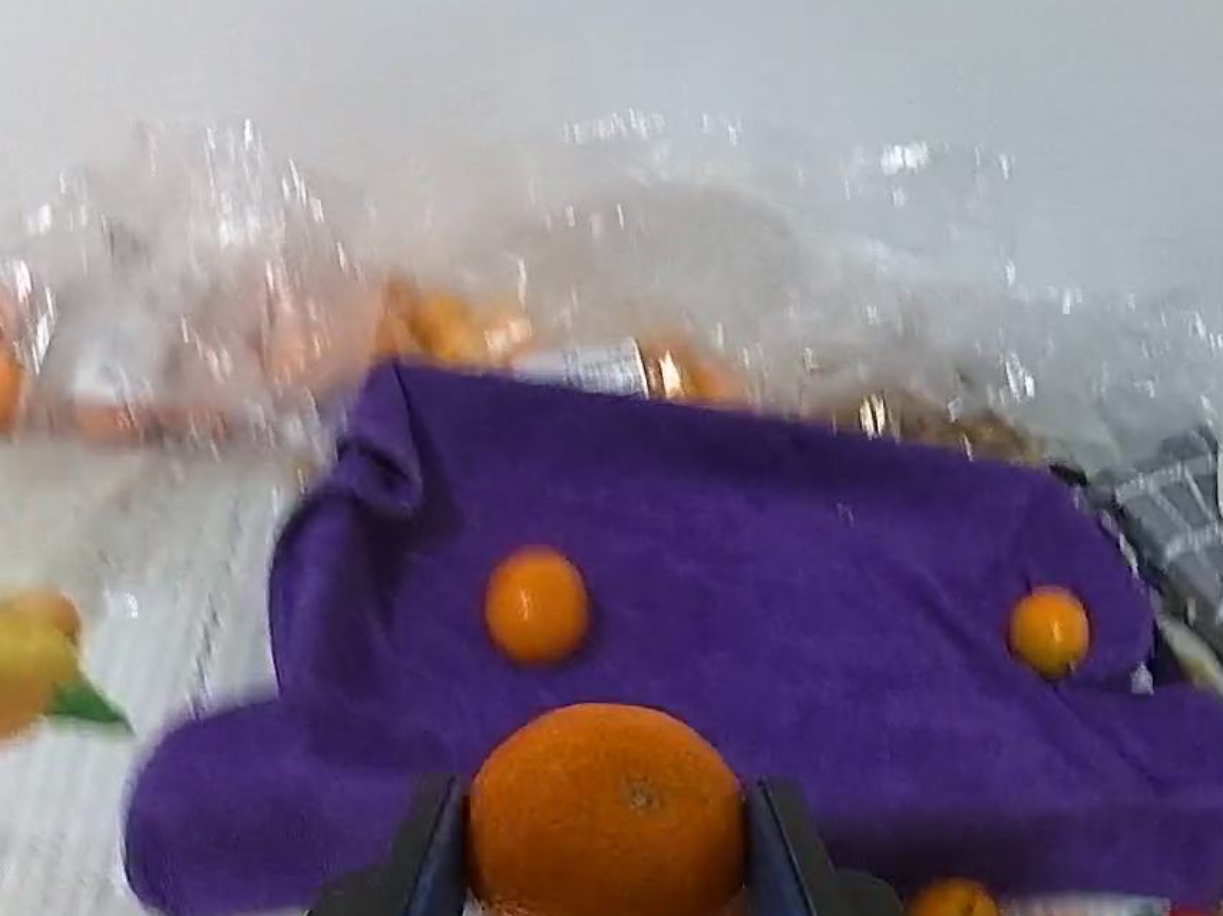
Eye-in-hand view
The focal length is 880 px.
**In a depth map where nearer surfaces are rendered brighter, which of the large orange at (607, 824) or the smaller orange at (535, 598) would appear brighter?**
the large orange

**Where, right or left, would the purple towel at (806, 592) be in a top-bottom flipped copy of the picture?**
right

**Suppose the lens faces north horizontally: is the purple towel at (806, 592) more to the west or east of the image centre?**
east

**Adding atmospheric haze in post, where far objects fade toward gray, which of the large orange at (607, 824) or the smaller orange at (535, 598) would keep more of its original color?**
the large orange

